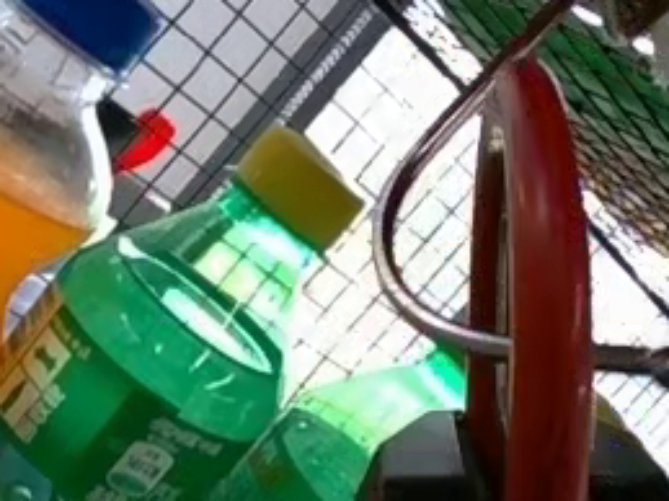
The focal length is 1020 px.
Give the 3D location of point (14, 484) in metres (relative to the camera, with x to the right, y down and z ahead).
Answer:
(-0.072, 0.053, 0.231)

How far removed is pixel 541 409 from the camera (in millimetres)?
63

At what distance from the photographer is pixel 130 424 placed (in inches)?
8.89

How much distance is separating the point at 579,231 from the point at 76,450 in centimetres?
18.4

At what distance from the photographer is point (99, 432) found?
226mm

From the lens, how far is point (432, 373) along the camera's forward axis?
0.921 ft

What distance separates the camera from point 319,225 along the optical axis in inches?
9.66

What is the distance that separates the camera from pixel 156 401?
22.6 centimetres

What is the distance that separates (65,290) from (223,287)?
1.39 inches

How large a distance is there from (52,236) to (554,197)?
17.0cm

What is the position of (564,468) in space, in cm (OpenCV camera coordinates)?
(1.4, 1.4, 6.3)

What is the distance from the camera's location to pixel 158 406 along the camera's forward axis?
8.90 inches

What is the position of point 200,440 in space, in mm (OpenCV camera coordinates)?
(-30, 43, 231)

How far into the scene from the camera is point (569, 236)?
63 millimetres

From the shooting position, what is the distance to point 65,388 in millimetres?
228
